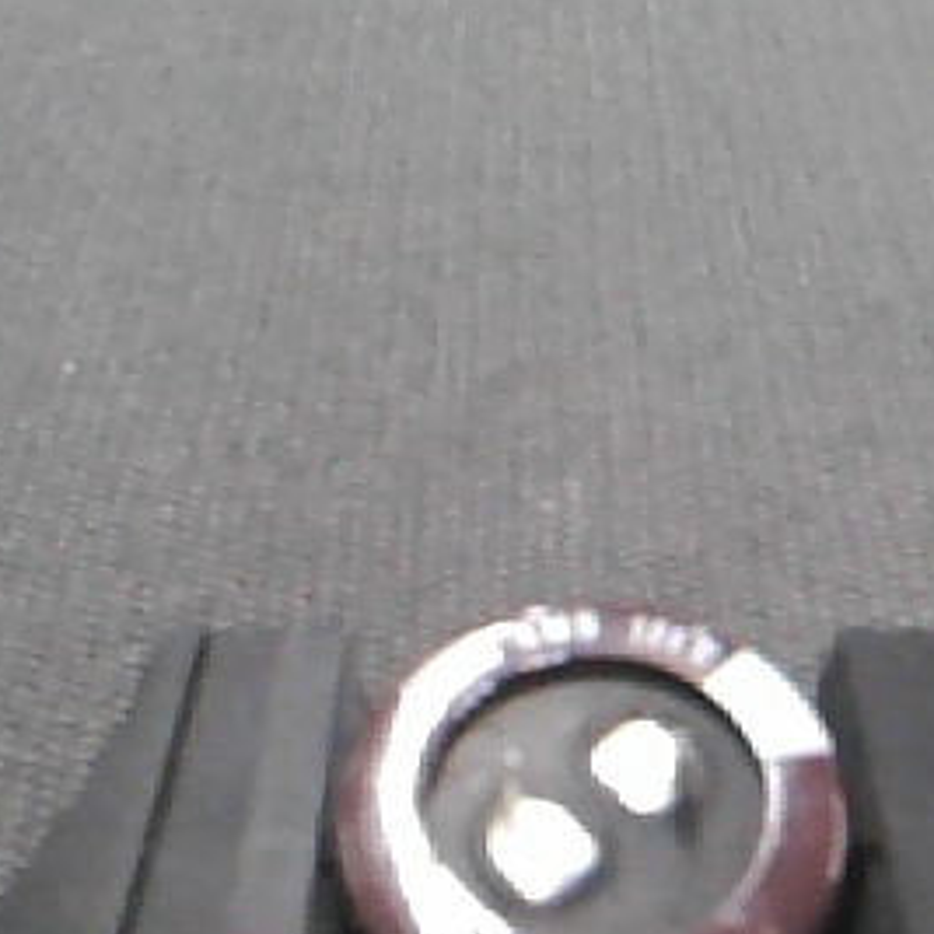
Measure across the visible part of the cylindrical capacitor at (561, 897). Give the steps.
Actual size ≈ 2.4 cm
Opposite edges: (348, 897), (837, 897)
Size in the image = 837 - 348 = 489 px
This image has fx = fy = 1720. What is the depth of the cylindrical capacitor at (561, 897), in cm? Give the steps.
Depth = focal length · actual size / size in the image = 1720 · 2.4 / 489 = 8.4 cm
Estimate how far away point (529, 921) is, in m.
0.086
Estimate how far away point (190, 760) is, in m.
0.091
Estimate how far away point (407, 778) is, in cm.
8.9
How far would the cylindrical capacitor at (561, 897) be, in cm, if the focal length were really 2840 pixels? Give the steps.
Depth = focal length · actual size / size in the image = 2840 · 2.4 / 489 = 13.9 cm
